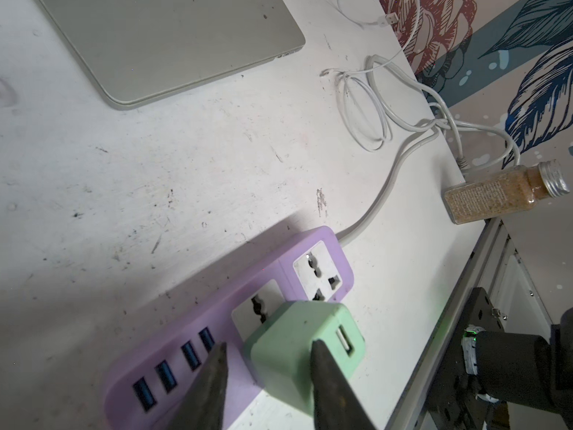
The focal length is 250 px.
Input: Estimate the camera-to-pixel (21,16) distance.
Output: 0.125 m
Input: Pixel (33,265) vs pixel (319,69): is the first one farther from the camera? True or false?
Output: false
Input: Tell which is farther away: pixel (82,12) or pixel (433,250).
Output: pixel (433,250)
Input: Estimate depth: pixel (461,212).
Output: 0.380 m
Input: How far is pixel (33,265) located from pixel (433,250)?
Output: 0.383 m
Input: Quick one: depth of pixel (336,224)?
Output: 0.241 m
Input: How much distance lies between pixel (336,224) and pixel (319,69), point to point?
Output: 0.173 m
